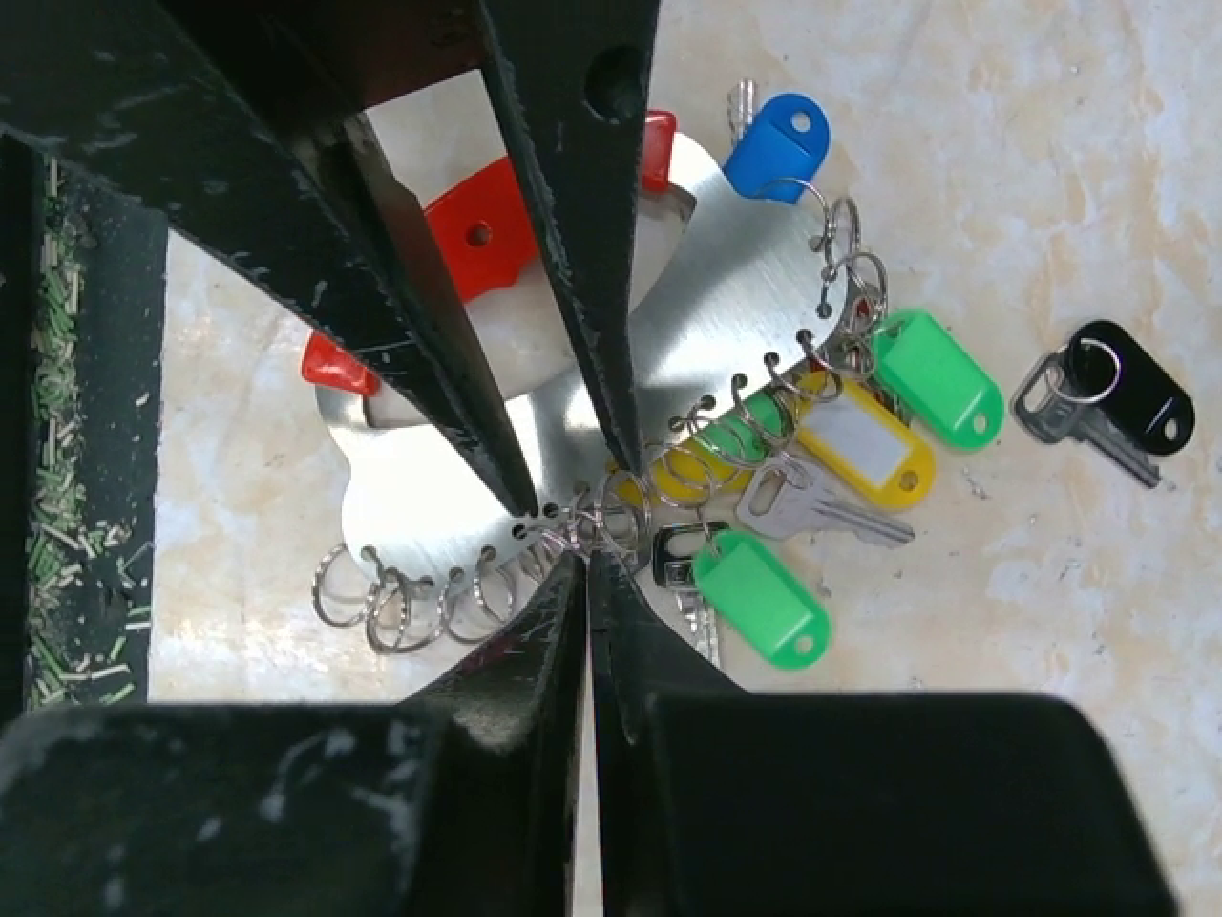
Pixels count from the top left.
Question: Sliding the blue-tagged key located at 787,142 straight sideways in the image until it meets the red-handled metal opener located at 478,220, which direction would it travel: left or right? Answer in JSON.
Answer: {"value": "left"}

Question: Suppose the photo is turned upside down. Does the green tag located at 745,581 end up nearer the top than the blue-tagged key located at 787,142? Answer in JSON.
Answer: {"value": "yes"}

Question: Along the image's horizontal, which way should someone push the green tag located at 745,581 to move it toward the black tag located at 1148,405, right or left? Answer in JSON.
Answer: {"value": "right"}

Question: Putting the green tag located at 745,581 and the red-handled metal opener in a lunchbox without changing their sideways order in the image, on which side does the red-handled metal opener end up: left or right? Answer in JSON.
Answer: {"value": "left"}

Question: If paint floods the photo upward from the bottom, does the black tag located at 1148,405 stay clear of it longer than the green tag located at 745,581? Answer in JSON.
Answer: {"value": "yes"}

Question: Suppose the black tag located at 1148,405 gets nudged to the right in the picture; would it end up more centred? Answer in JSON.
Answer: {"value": "no"}

